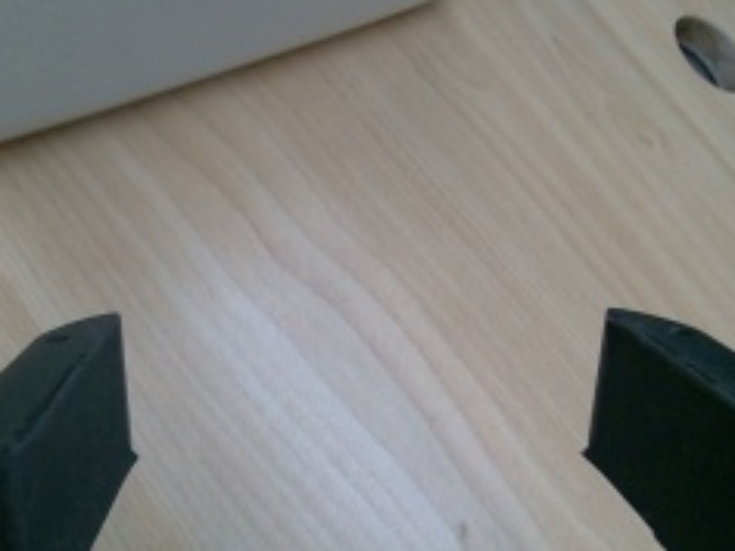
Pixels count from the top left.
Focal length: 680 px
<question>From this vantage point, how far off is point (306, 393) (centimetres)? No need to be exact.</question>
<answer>19 centimetres</answer>
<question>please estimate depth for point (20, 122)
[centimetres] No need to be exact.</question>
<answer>17 centimetres</answer>
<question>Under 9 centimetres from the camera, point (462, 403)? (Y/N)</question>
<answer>N</answer>
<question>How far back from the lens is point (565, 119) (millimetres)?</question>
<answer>294 millimetres</answer>
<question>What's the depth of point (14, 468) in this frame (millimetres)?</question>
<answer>58 millimetres</answer>
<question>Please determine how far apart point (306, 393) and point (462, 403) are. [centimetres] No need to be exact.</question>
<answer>5 centimetres</answer>
